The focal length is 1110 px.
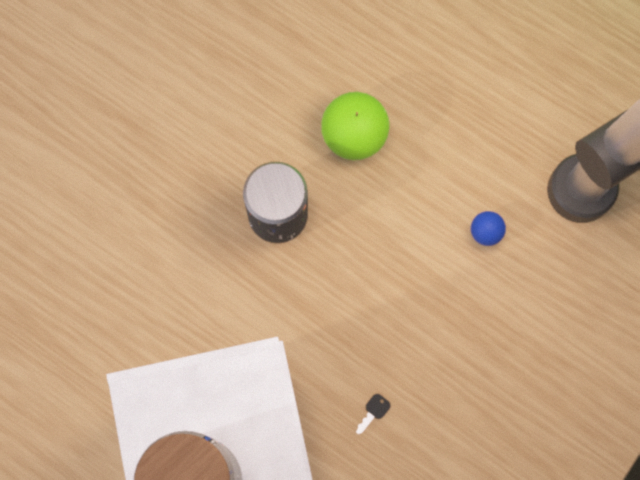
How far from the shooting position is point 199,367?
1.04 m

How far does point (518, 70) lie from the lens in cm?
140.7

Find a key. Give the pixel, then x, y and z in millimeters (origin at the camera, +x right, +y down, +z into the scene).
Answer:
[374,410], at (65, 202, 1309)

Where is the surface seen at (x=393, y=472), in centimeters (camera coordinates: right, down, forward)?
(8.6, 27.3, 129.6)

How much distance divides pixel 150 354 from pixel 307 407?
0.651ft

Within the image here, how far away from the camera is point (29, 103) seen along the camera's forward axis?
1392mm

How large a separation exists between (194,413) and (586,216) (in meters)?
0.57

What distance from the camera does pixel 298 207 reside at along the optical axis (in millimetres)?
1252

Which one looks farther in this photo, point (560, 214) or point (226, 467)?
point (560, 214)

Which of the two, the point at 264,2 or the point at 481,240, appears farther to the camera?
the point at 264,2

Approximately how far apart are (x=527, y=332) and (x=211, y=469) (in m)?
0.56

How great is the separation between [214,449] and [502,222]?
56.4cm

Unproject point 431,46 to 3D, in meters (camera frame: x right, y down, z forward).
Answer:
(0.143, -0.247, 1.413)

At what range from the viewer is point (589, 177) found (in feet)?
4.01

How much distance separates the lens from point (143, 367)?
3.395 ft

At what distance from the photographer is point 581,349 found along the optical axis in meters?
1.33

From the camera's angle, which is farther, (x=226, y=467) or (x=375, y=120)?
(x=375, y=120)

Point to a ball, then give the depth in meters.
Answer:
(488,228), 1.318 meters

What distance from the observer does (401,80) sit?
55.23 inches
